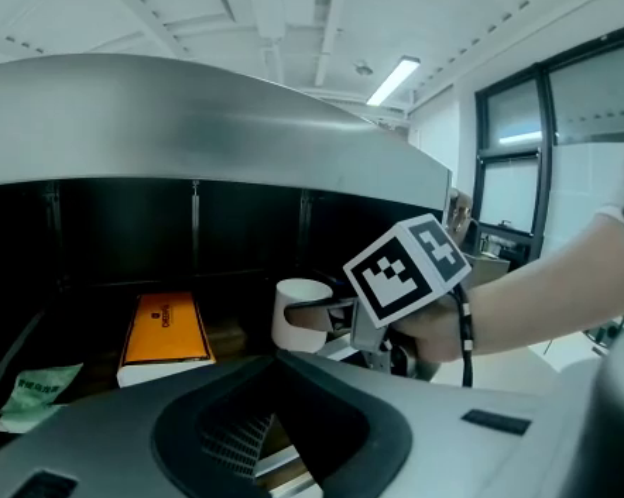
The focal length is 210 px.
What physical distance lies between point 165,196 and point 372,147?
48.7 cm

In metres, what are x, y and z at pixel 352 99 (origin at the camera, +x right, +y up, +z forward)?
(0.720, 2.378, 3.053)

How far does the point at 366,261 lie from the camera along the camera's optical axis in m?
0.188

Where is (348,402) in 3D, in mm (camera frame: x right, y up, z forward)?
(14, -53, 65)

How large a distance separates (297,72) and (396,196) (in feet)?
11.047

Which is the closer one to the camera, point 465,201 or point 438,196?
point 438,196

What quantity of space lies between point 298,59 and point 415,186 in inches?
120.67

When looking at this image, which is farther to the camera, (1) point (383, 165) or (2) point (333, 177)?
(1) point (383, 165)

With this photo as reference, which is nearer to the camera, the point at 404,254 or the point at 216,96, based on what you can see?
the point at 216,96

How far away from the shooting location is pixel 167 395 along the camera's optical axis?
5.5 cm

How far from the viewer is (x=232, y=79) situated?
0.111 metres

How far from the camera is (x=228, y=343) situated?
0.940 feet

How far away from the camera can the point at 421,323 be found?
7.14 inches

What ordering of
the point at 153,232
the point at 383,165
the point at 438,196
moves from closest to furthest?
the point at 383,165, the point at 438,196, the point at 153,232

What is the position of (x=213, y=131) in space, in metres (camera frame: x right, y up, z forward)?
(-0.059, 0.075, 0.114)

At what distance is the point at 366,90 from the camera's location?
9.906 feet

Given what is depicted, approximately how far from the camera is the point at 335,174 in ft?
0.612

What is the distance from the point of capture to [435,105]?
2726 millimetres

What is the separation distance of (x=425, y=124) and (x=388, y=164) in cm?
383.3

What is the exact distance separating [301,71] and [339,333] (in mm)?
3411

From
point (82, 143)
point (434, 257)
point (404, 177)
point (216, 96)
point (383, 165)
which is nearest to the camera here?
point (82, 143)

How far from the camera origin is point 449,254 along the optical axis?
179mm

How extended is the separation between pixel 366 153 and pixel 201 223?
0.471 metres
